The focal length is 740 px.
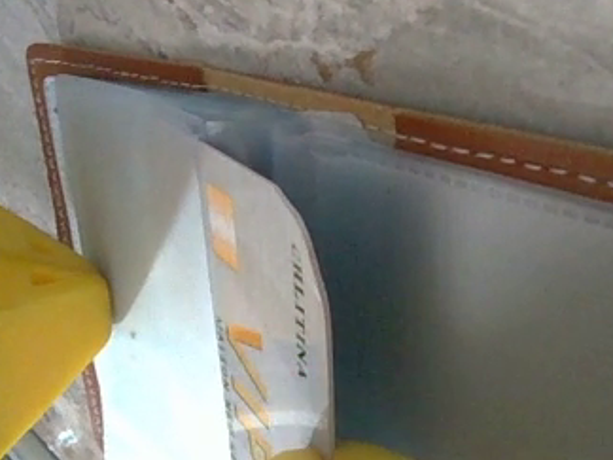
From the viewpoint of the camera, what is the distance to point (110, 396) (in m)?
0.168

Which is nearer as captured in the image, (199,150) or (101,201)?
(199,150)

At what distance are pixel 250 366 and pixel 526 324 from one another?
0.141 feet

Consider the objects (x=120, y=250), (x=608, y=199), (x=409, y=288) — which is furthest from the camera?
(x=120, y=250)

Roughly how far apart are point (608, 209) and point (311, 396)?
43 mm

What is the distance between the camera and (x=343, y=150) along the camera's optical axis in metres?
0.097

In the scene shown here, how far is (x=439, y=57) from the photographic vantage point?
8.6 cm

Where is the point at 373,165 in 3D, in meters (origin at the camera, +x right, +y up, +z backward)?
(0.009, 0.008, -0.094)

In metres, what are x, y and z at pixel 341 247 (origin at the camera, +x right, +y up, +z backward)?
(0.005, -0.002, -0.102)

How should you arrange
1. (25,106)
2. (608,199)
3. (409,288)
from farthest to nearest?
(25,106)
(409,288)
(608,199)

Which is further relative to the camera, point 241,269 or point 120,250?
point 120,250

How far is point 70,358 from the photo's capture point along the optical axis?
144mm

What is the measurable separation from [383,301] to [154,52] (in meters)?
0.063

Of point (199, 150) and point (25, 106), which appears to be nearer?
point (199, 150)

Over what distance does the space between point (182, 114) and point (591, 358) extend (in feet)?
0.216

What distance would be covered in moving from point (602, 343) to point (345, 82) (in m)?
0.046

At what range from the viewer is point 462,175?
0.085 m

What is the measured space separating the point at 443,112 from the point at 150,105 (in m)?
0.051

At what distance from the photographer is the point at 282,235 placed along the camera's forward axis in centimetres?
9.1

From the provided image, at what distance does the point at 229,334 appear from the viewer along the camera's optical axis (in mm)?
113

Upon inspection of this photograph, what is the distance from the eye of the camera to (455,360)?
0.093 m

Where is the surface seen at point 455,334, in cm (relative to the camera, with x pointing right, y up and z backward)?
(1.8, -1.3, -9.2)

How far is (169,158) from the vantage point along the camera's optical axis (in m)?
0.116
